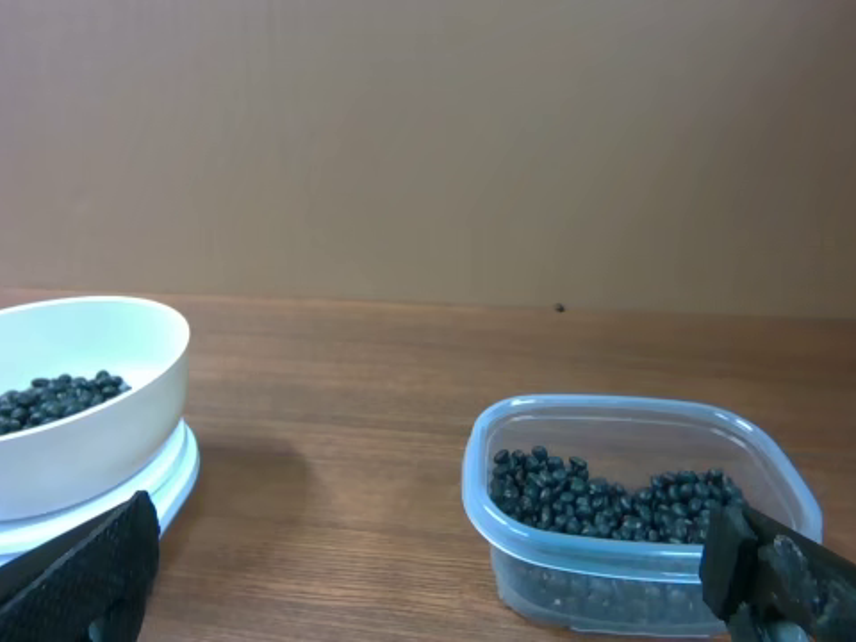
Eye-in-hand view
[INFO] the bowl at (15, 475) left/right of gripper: left
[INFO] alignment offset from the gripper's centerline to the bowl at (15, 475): 20cm left and 10cm down
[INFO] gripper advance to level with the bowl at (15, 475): 14cm
